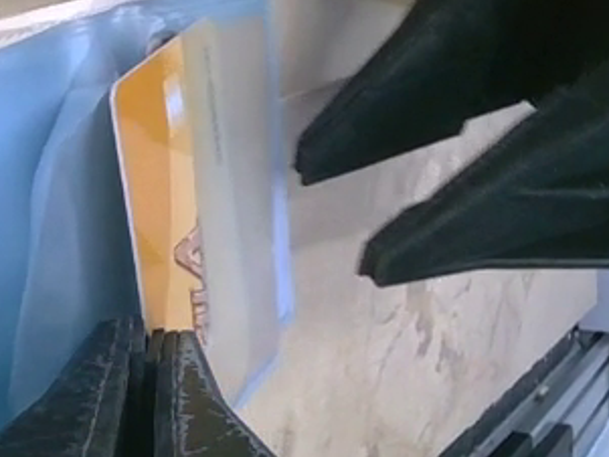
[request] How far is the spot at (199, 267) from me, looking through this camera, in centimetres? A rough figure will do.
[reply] I'd estimate 17 centimetres.
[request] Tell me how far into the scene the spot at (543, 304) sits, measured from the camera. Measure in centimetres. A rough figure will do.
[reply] Maybe 56 centimetres.
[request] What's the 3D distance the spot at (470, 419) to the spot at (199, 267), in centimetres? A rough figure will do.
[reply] Around 30 centimetres.
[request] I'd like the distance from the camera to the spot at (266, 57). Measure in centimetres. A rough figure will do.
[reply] Roughly 21 centimetres from the viewpoint.
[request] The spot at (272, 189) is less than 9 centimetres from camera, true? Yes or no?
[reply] No
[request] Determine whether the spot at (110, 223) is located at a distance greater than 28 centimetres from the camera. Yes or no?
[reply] No
